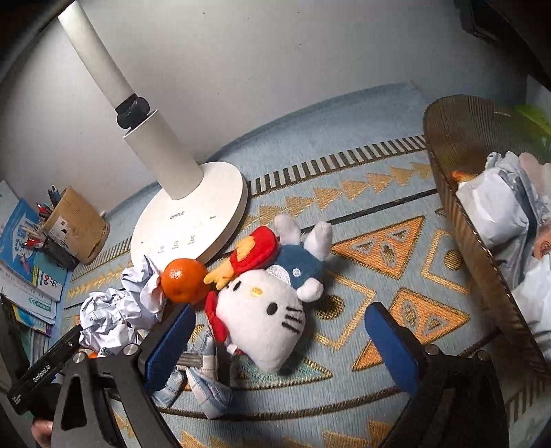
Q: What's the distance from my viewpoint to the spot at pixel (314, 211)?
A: About 18 centimetres.
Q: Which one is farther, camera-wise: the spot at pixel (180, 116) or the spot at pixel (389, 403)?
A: The spot at pixel (180, 116).
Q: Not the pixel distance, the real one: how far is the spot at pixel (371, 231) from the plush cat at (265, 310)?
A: About 10 centimetres.
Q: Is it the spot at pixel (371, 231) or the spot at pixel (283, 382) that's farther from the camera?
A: The spot at pixel (371, 231).
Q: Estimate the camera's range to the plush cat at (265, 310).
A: About 10 centimetres.
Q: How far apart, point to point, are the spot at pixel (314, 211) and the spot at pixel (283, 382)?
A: About 13 centimetres.
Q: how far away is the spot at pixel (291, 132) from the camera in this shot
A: About 25 centimetres.
